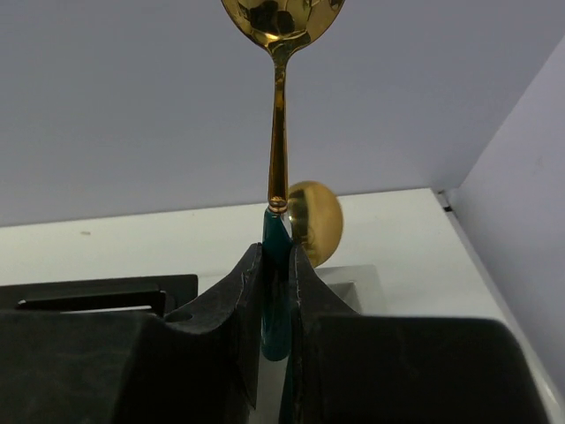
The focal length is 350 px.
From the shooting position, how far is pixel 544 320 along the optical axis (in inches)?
13.59

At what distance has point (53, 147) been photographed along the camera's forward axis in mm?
292

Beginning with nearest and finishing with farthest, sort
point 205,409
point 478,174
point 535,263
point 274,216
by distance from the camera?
point 205,409 → point 274,216 → point 535,263 → point 478,174

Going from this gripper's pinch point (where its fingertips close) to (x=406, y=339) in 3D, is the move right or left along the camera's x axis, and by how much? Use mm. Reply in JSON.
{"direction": "right", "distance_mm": 16}

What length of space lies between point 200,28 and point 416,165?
0.902 ft

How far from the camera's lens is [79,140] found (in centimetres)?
29.2

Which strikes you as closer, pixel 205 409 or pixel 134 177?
pixel 205 409

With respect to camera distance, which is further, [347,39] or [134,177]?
[134,177]

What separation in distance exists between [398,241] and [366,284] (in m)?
0.197

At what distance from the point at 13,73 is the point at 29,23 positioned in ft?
0.139

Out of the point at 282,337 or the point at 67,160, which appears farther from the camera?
the point at 67,160

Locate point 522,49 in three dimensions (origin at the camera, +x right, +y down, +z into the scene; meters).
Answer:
(0.206, -0.143, 0.304)

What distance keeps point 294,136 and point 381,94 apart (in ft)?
0.290

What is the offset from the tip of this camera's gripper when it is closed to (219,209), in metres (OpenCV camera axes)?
(-0.073, -0.019, 0.240)

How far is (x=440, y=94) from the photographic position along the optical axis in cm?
32.8

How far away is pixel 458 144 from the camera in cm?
38.7

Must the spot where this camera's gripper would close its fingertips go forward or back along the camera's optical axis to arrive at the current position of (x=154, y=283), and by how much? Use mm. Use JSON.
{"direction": "forward", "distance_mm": 45}

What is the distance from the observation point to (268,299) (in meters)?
0.136

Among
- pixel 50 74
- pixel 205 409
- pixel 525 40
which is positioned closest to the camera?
pixel 205 409

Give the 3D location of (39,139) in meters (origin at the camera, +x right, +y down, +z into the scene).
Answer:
(-0.207, -0.059, 0.284)

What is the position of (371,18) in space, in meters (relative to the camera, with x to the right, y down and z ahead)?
(0.061, -0.143, 0.258)

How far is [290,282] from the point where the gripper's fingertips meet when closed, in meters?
0.047

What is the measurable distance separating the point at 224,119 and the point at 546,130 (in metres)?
0.304

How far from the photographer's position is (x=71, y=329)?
34mm

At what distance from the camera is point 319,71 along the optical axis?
28.4 centimetres

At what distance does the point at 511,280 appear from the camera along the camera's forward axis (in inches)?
14.95

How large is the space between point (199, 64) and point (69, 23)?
8.5 centimetres
